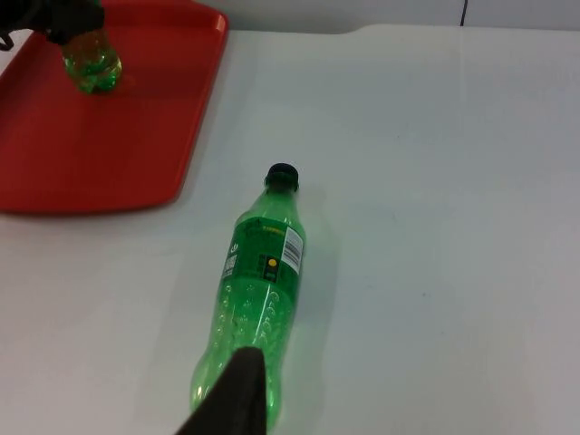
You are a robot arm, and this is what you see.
Operator: I wonder if the spot at [27, 420] is further away from the camera than the spot at [130, 265]. Answer in JSON.
Robot: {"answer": false}
Operator: Is the spot at [102, 285] less than 34 in out from the lens? Answer in JSON.
Robot: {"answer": true}
Operator: Identify whichever of the spot at [79, 362] and the spot at [270, 137] lies farther from the camera. Answer in JSON.
Robot: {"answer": "spot at [270, 137]"}
